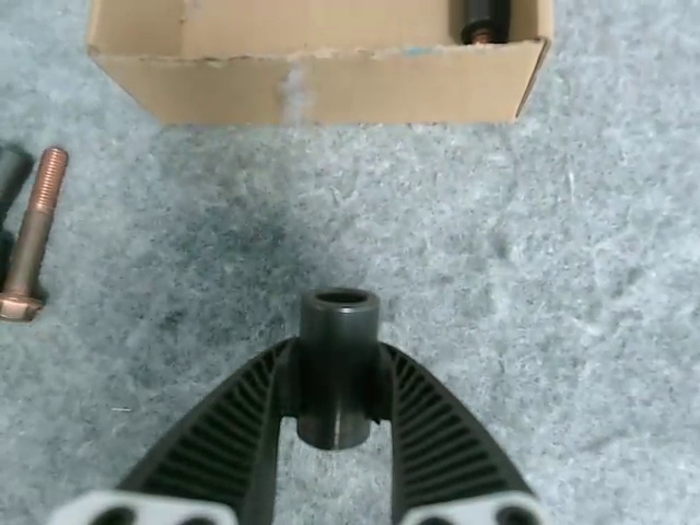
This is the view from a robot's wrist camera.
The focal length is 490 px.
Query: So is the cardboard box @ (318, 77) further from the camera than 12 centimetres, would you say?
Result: yes
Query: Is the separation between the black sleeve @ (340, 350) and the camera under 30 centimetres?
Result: yes
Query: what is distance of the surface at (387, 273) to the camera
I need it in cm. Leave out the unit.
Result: 18.9
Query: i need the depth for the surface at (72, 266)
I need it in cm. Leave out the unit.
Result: 20.4
